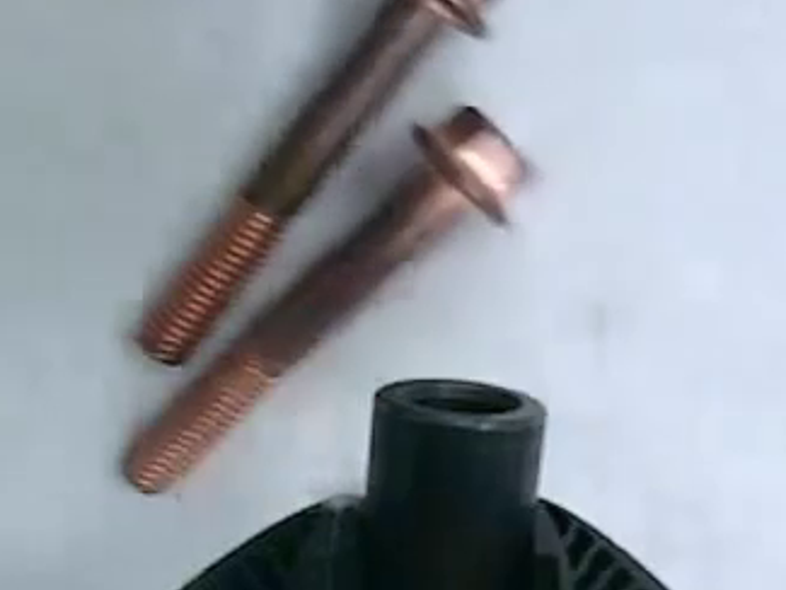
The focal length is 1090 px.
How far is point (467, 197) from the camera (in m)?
0.15
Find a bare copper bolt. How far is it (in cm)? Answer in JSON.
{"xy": [470, 170], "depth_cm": 14.8}
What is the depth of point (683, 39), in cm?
16.2
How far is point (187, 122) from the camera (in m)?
0.16
